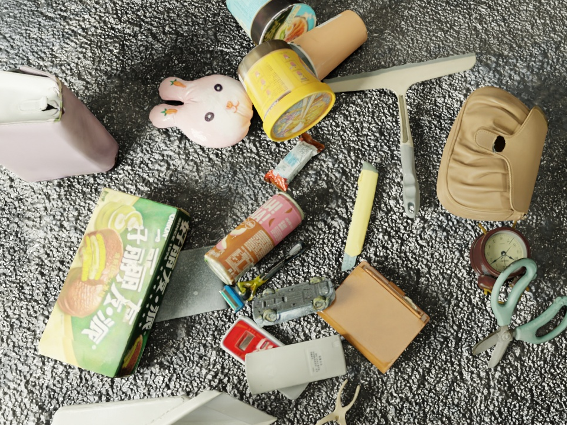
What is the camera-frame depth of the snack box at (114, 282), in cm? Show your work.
Opposite edges: (146, 198), (83, 369)
True size across the line of sight ~ 25.1 cm
Size in pixels = sqrt((146 - 83)**2 + (369 - 198)**2) = 182 px
Focal length ~ 540 px
Distance from the camera = focal length * true size / size in pixels = 540 * 25.1 / 182 = 74.5 cm
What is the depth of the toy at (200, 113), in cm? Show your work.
Opposite edges: (149, 113), (253, 113)
True size across the line of sight ~ 16.2 cm
Size in pixels = 253 - 149 = 104 px
Distance from the camera = focal length * true size / size in pixels = 540 * 16.2 / 104 = 84.1 cm
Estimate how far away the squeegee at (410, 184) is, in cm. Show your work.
Opposite edges: (412, 63), (412, 218)
True size across the line of sight ~ 24.6 cm
Size in pixels = 218 - 63 = 155 px
Distance from the camera = focal length * true size / size in pixels = 540 * 24.6 / 155 = 85.7 cm
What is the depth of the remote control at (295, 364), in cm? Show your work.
Opposite edges: (245, 375), (344, 354)
True size across the line of sight ~ 13.8 cm
Size in pixels = sqrt((344 - 245)**2 + (375 - 354)**2) = 101 px
Distance from the camera = focal length * true size / size in pixels = 540 * 13.8 / 101 = 73.8 cm
